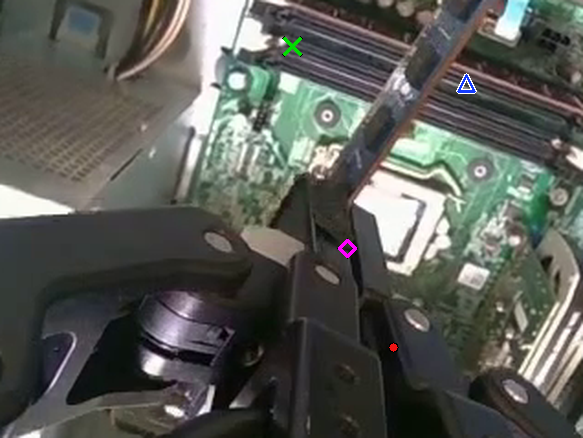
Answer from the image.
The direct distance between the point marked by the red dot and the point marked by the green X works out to 22.4 cm.
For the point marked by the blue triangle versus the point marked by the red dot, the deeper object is the point marked by the blue triangle.
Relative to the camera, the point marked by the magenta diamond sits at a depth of 14.5 cm.
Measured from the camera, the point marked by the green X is 31.8 cm away.
